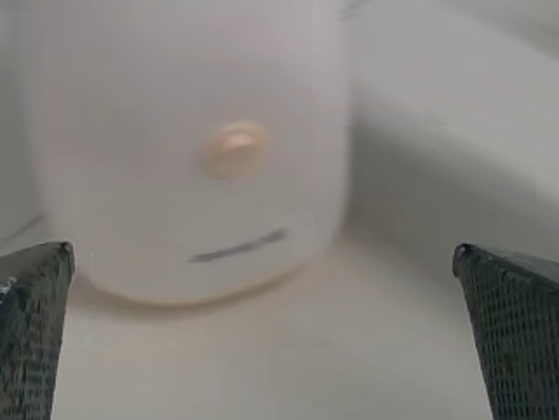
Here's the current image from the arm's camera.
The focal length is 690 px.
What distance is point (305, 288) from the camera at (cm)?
~28.6cm

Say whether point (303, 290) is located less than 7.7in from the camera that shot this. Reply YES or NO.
NO

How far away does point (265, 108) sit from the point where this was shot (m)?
~0.228m

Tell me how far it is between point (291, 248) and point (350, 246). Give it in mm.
~31mm

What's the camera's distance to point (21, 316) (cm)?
~7.1cm

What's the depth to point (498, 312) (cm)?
~9.1cm

